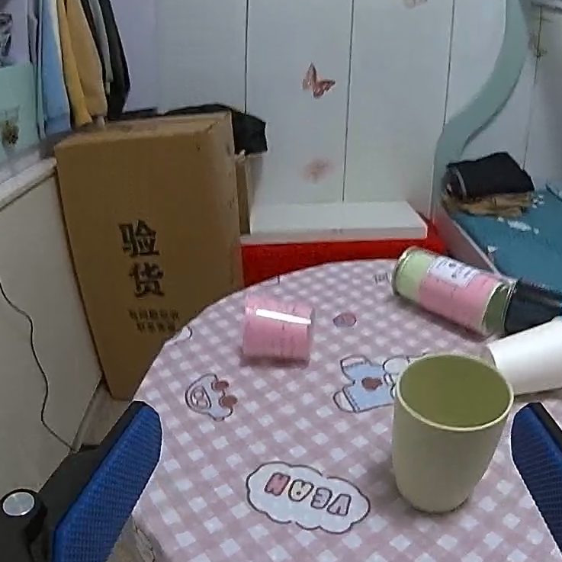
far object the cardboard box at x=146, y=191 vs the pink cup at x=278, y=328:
cardboard box
